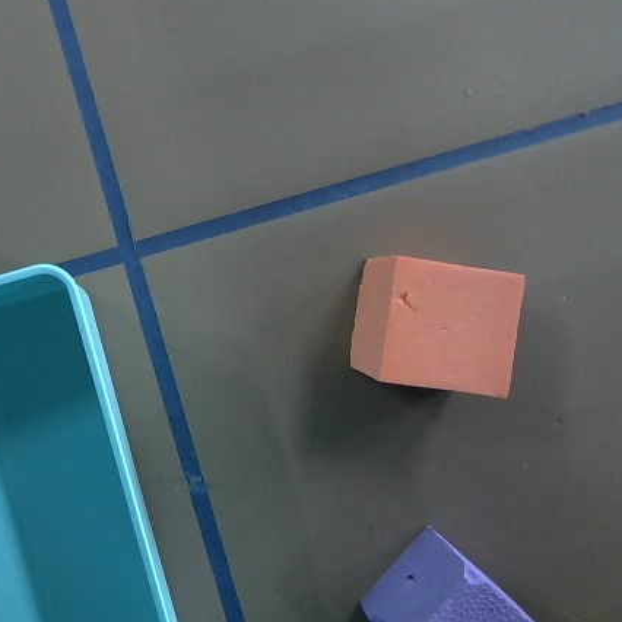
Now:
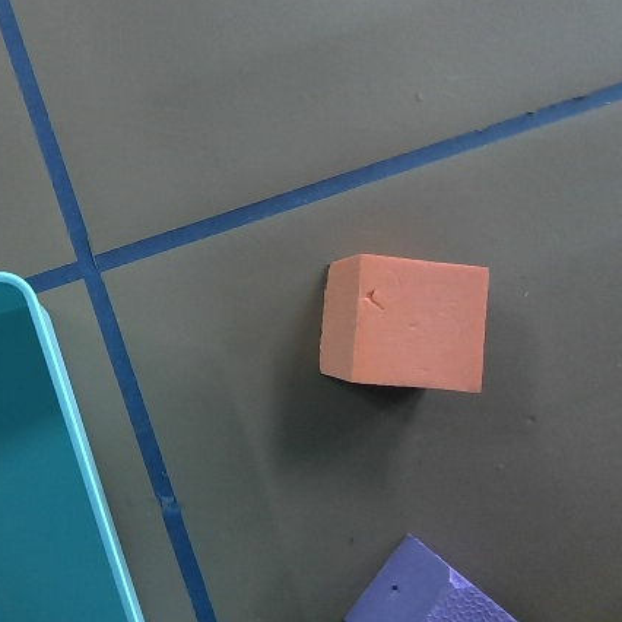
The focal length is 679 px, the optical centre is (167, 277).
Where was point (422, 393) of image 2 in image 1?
[450, 393]
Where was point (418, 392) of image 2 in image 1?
[445, 392]
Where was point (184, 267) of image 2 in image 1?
[222, 257]
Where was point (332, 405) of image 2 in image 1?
[360, 397]
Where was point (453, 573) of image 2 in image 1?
[468, 567]
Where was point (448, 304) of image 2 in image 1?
[482, 309]
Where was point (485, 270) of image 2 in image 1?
[521, 277]
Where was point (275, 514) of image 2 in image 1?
[297, 498]
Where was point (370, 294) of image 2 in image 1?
[403, 296]
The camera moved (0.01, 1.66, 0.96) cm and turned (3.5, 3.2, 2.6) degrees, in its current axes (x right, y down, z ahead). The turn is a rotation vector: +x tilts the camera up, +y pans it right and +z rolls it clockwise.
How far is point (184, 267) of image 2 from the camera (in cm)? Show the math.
Same point in image 1: (222, 257)
Lens distortion: small
Without the rotation = (222, 257) rotated by (-3.5, -3.2, -2.6) degrees = (184, 297)
Shift in y = 297 - 267 = 30 px
Pixels from centre = 297 - 277 = 20 px
Depth = (focal length * move down - pixels from centre * move ahead) / shift = (679 * 1.66 - 20 * 0.96) / 30 = (1127.14 - 19.2) / 30 = 1107.94 / 30 = 36.9 cm
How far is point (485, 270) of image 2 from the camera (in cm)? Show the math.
Same point in image 1: (521, 277)
Lens distortion: small
Without the rotation = (521, 277) rotated by (-3.5, -3.2, -2.6) degrees = (475, 303)
Shift in y = 303 - 270 = 33 px
Pixels from centre = 303 - 277 = 26 px
Depth = (focal length * move down - pixels from centre * move ahead) / shift = (679 * 1.66 - 26 * 0.96) / 33 = (1127.14 - 24.96) / 33 = 1102.18 / 33 = 33.4 cm
